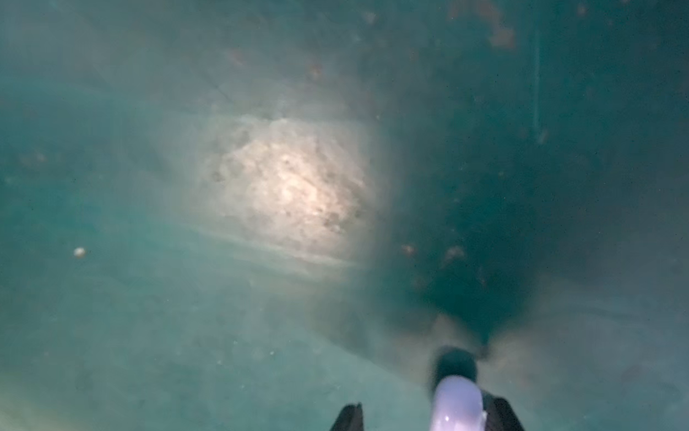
Q: The pale lavender bean-shaped plastic earbud at <455, 422> nearer to the lens than the dark green table mat at <110, 307>?
A. Yes B. No
A: A
Q: What's the distance to the surface at <391, 127> from the camera position?
A. 0.14 m B. 0.05 m C. 0.09 m
A: C
Q: Is the surface at <497, 352> located more distant from the camera compared to the surface at <584, 182>?
A. No B. Yes
A: B
